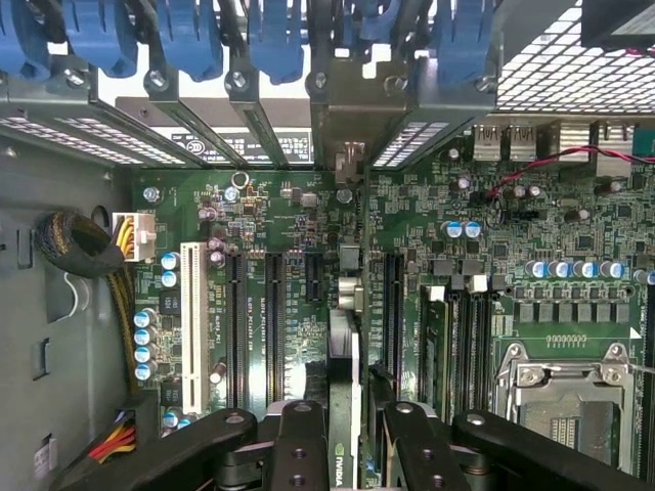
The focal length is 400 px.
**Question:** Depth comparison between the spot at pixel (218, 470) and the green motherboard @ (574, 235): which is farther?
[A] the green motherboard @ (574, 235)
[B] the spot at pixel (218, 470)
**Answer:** A

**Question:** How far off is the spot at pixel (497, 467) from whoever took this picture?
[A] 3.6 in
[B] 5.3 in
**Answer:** A

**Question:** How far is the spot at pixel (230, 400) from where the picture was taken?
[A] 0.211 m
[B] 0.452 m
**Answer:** A

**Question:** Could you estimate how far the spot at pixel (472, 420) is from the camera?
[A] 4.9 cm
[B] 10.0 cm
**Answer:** B

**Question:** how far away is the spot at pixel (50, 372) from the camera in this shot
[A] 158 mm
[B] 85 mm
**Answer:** A

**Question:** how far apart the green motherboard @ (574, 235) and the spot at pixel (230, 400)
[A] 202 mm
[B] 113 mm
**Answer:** A

